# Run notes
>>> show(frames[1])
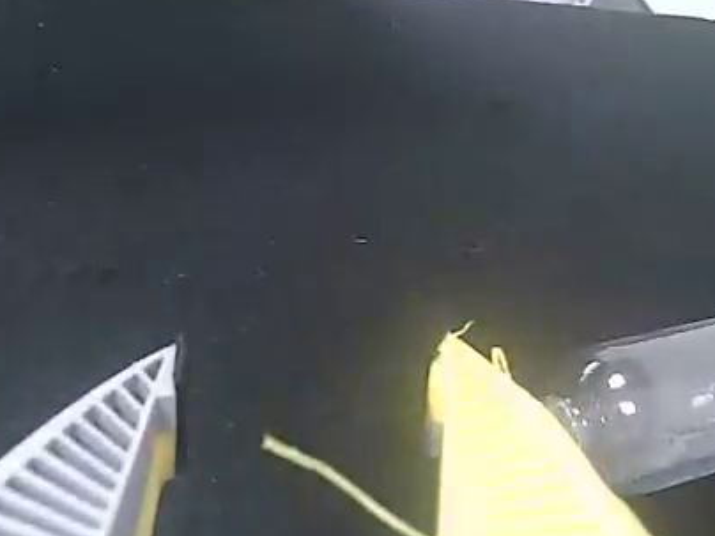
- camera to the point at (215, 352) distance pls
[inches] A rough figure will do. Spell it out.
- ten inches
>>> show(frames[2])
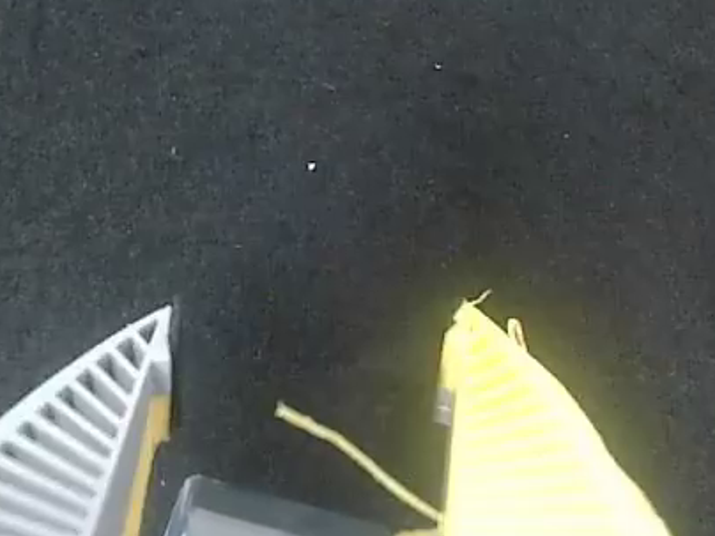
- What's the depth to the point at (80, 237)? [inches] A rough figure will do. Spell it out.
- seven inches
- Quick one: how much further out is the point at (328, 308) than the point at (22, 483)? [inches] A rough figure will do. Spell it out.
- four inches
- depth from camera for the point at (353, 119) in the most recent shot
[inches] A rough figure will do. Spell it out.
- eight inches
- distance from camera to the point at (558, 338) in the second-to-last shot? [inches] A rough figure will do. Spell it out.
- eleven inches
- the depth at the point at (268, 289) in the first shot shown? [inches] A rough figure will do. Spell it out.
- eleven inches
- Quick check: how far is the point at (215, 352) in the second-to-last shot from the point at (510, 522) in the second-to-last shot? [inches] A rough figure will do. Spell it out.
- seven inches
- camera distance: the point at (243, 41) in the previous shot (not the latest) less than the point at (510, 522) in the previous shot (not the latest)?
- no
